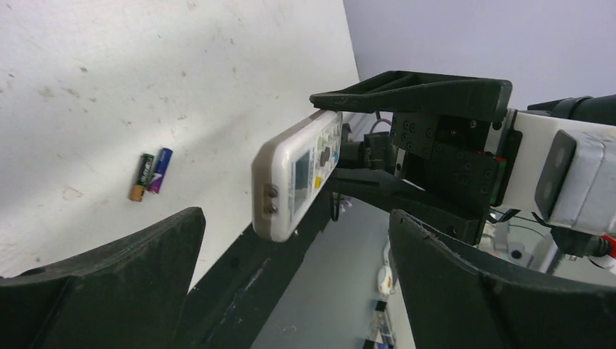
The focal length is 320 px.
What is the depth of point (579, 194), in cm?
13.9
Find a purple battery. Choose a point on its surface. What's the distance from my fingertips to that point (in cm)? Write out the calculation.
Where the fingertips would meet: pixel (295, 214), depth ≈ 14.9 cm
Purple battery: pixel (165, 152), depth ≈ 29.3 cm
Ahead = object depth − fingertip depth = 29.3 − 14.9 = 14.4 cm
Right of the fingertips ≈ -12.6 cm
Down from the fingertips ≈ -4.1 cm
Distance = √(ahead² + right² + down²) = √(14.4² + (-12.6)² + (-4.1)²) = 19.6 cm
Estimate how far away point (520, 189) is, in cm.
18.7
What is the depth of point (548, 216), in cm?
14.8
